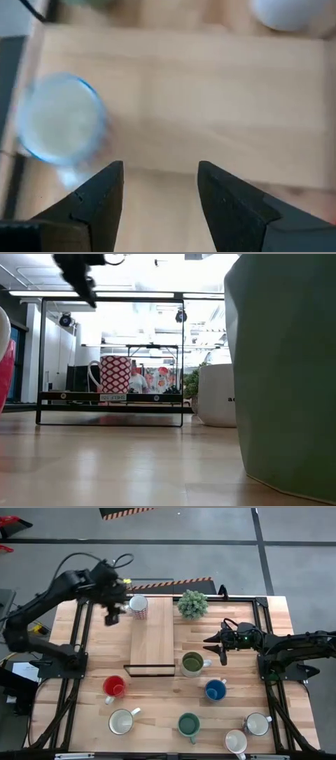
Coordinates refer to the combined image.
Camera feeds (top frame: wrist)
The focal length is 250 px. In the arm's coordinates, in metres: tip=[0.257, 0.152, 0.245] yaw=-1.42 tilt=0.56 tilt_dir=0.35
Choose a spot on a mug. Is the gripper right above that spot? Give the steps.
Mug: at (61, 127)
Where the gripper would land: (171, 178)
Error right in the image ≈ -0.098 m
Error up in the image ≈ 0.045 m
Image right, in the arm's axes = (cos(yaw), sin(yaw)) = (cos(-1.42), sin(-1.42)) = (0.150, -0.989)
Image up, in the arm's axes = (-sin(yaw), cos(yaw)) = (0.989, 0.150)
Move = error right * image right + error up * image up = -0.098 * (0.150, -0.989) + 0.045 * (0.989, 0.150) = (0.030, 0.104) m
Target = tip + move = (0.257, 0.152) + (0.030, 0.104) = (0.287, 0.256) m
Distance to move = sqrt(0.030^2 + 0.104^2) = 0.108 m
Lined up (within 0.02 m)? 0.108 >= 0.02, so no
